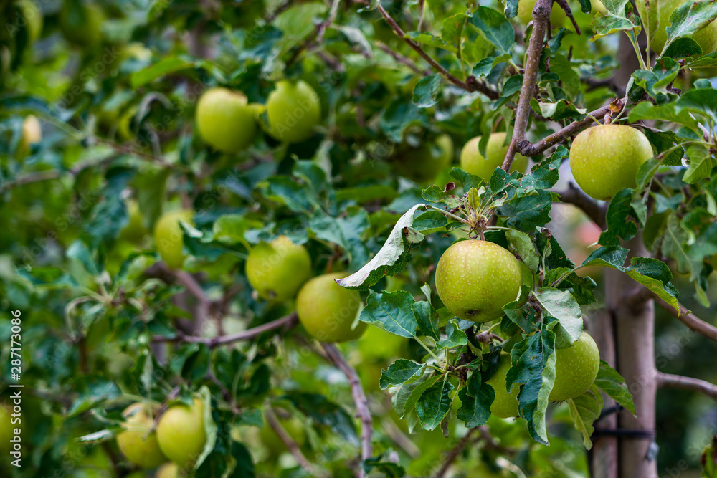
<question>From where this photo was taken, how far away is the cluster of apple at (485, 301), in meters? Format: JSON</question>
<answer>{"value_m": 0.692}</answer>
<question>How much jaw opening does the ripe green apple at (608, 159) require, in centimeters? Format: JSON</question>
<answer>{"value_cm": 7.0}</answer>
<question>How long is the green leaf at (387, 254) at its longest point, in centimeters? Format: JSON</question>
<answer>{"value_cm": 8.9}</answer>
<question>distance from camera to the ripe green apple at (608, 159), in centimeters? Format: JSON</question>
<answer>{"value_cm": 70.3}</answer>
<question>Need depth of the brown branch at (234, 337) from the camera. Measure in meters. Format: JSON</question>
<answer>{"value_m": 1.115}</answer>
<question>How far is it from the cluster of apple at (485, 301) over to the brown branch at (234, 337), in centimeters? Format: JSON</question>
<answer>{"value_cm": 50.7}</answer>
